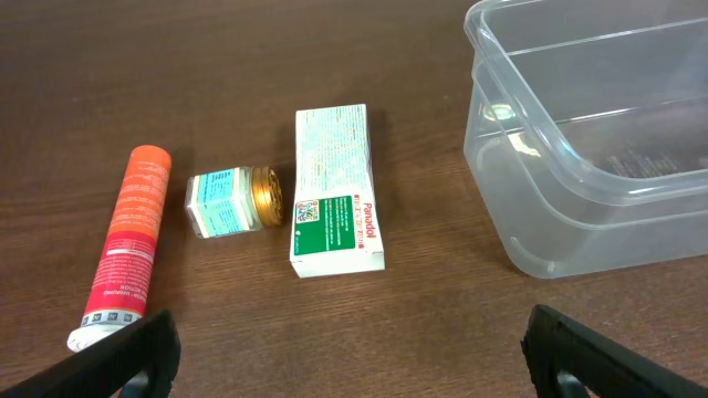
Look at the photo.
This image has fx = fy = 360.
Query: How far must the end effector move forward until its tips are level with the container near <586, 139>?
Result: 179 mm
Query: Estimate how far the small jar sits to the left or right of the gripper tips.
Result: left: 71 mm
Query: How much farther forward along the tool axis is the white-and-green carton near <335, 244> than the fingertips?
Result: 96 mm
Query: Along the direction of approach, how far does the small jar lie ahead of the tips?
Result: 120 mm
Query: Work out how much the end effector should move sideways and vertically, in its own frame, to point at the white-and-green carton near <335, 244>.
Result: left: 11 mm; down: 37 mm
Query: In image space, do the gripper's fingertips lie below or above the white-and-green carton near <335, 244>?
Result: below
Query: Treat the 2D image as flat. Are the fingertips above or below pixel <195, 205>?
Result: below
